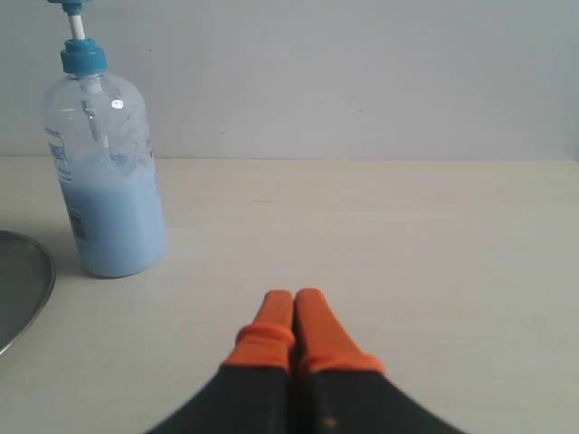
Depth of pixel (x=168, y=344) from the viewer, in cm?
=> 36.8 centimetres.
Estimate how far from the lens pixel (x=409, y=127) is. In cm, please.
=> 66.3 centimetres.
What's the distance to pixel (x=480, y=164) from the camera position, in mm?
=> 690 millimetres.
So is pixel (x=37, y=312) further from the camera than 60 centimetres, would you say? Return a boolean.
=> False
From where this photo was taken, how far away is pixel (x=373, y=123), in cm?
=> 66.2 centimetres.
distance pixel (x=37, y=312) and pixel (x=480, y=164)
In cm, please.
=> 61.4 centimetres.
